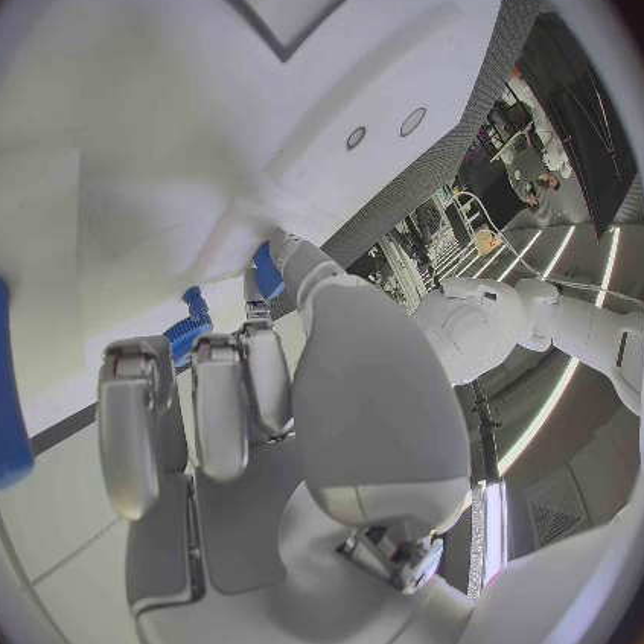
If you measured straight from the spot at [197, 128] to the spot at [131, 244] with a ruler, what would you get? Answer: The distance separating the spot at [197, 128] and the spot at [131, 244] is roughly 47 mm.
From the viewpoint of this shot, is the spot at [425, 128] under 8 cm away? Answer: nope
